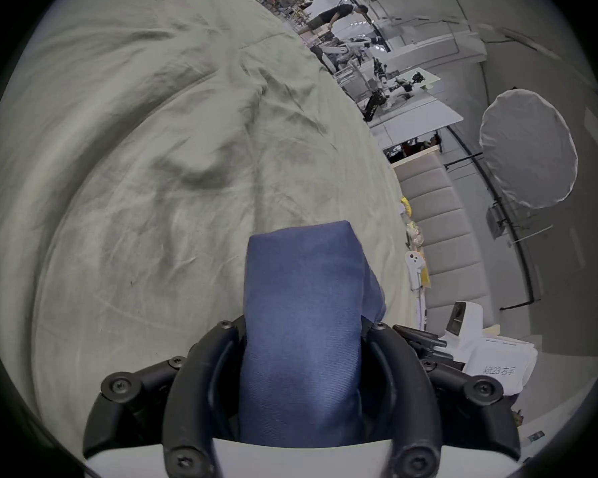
The distance between the lens and pixel (394, 272) is 15.5 inches.
The Euclidean distance from pixel (445, 117) to pixel (379, 105) measures 41.9 inches.
Relative to the camera, pixel (445, 117) sits at a depth of 74.7 inches.
Measured from the camera, the closer of pixel (419, 293) and pixel (379, 105) is pixel (419, 293).
